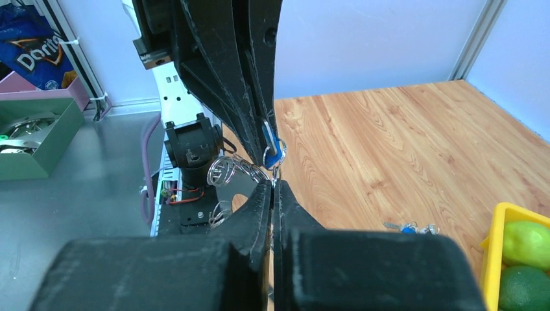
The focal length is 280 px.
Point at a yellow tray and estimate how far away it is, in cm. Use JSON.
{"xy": [508, 213], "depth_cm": 41.7}
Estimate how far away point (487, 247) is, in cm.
41.5
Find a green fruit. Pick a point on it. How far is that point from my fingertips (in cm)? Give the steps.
Where the fingertips would meet: at (261, 187), depth ≈ 14.9 cm
Green fruit: at (526, 239), depth ≈ 37.7 cm
Ahead = object depth − fingertip depth = 37.7 − 14.9 = 22.8 cm
Right of the fingertips ≈ 35.4 cm
Down from the fingertips ≈ 9.9 cm
Distance = √(ahead² + right² + down²) = √(22.8² + 35.4² + 9.9²) = 43.3 cm
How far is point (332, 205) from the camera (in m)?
0.498
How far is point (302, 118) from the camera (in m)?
0.678
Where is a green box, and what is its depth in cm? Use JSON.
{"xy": [21, 165], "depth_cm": 51.4}
